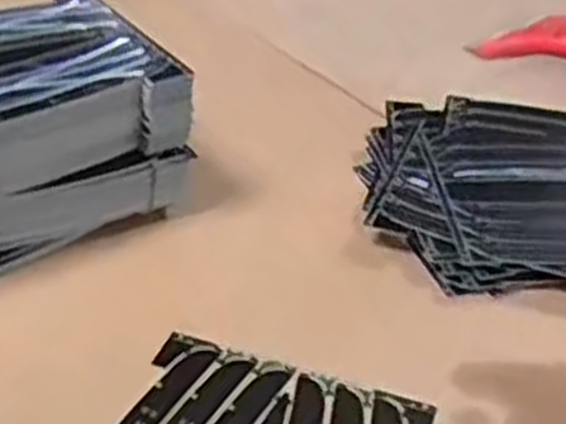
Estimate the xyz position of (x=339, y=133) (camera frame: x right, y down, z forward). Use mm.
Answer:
(35, -49, 601)

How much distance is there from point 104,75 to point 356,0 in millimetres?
336

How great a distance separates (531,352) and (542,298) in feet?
0.112

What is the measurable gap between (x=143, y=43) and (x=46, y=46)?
1.95 inches

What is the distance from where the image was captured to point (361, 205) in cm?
53.0

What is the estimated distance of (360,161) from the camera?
56.7 centimetres

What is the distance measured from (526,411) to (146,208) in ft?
0.699

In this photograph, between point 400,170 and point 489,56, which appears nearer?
point 400,170

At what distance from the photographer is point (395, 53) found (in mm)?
699

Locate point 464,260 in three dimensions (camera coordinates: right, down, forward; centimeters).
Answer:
(8.8, 2.3, 47.5)

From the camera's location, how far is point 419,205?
50.4cm

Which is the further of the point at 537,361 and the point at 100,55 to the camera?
the point at 100,55

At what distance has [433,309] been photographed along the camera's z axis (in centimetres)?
46.1

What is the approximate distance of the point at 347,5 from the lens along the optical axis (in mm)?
741

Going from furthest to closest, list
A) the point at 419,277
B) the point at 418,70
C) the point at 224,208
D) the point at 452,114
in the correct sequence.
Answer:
the point at 418,70
the point at 452,114
the point at 224,208
the point at 419,277

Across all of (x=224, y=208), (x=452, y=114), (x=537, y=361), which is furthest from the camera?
(x=452, y=114)

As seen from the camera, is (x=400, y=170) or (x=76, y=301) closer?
(x=76, y=301)

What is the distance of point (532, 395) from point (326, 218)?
0.156 meters

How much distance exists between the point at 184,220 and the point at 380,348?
0.455 feet

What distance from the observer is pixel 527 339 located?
0.443 metres

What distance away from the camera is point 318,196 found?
54.4 centimetres

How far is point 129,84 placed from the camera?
0.459 m

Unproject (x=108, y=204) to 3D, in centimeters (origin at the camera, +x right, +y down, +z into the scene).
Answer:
(-8.9, -0.4, 48.7)
